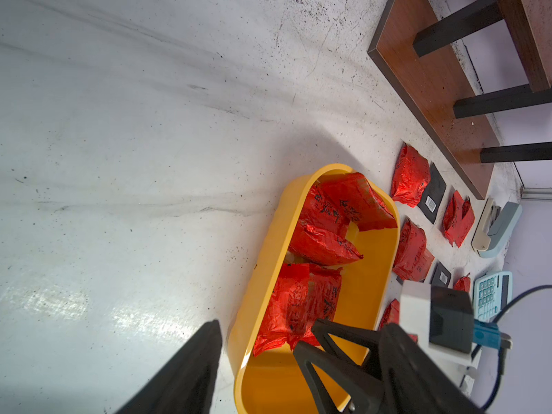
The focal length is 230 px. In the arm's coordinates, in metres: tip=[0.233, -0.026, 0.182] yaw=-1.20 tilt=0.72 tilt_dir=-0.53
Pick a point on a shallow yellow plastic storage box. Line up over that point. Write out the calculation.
Shallow yellow plastic storage box: pixel (271, 388)
Where the gripper would land: (208, 251)
Gap right in the image ≈ 0.056 m
Gap up in the image ≈ -0.144 m
Image right, in the arm's axes = (cos(yaw), sin(yaw)) = (cos(-1.20), sin(-1.20)) = (0.362, -0.932)
Image up, in the arm's axes = (-sin(yaw), cos(yaw)) = (0.932, 0.362)
Move = gap right * image right + gap up * image up = 0.056 * (0.362, -0.932) + (-0.144) * (0.932, 0.362) = (-0.114, -0.104) m
Target = tip + move = (0.233, -0.026) + (-0.114, -0.104) = (0.119, -0.130) m
Distance to move = sqrt((-0.114)^2 + (-0.104)^2) = 0.154 m
Lined up already (within 0.02 m)? 0.154 >= 0.02, so no
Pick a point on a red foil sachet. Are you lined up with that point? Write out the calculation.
Red foil sachet: pixel (411, 178)
Where the gripper would land: (208, 251)
Gap right in the image ≈ 0.305 m
Gap up in the image ≈ 0.073 m
Image right, in the arm's axes = (cos(yaw), sin(yaw)) = (cos(-1.20), sin(-1.20)) = (0.362, -0.932)
Image up, in the arm's axes = (-sin(yaw), cos(yaw)) = (0.932, 0.362)
Move = gap right * image right + gap up * image up = 0.305 * (0.362, -0.932) + 0.073 * (0.932, 0.362) = (0.178, -0.258) m
Target = tip + move = (0.233, -0.026) + (0.178, -0.258) = (0.411, -0.284) m
Distance to move = sqrt(0.178^2 + (-0.258)^2) = 0.313 m
Lined up (within 0.02 m)? 0.313 >= 0.02, so no
